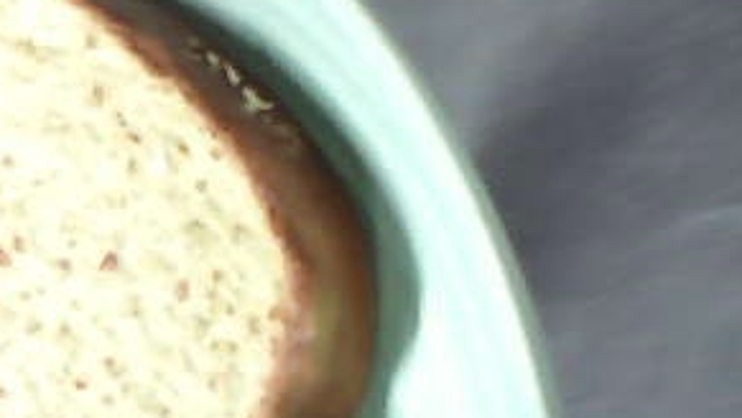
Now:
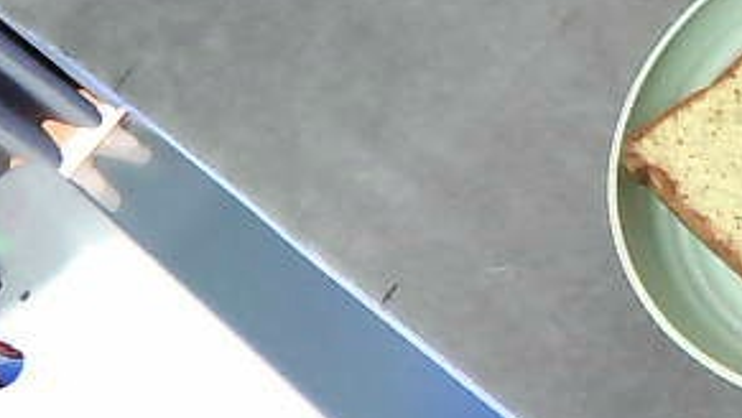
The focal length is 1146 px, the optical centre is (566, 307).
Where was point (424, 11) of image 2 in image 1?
hidden
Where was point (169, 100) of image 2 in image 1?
out of view
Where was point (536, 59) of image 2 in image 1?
hidden
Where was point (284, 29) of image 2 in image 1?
out of view
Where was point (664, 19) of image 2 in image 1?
hidden
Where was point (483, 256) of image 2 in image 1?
out of view
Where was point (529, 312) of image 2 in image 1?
out of view
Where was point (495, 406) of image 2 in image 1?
out of view
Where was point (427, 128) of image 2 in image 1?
out of view
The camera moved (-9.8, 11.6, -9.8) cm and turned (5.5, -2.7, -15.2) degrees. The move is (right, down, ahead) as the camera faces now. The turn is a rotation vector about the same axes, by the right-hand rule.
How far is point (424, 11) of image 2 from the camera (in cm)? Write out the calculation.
Same point in image 1: hidden, so can't triangulate
Estimated depth ≈ 52.0 cm
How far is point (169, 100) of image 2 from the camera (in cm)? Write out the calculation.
Same point in image 1: out of view, so can't triangulate
Estimated depth ≈ 55.5 cm
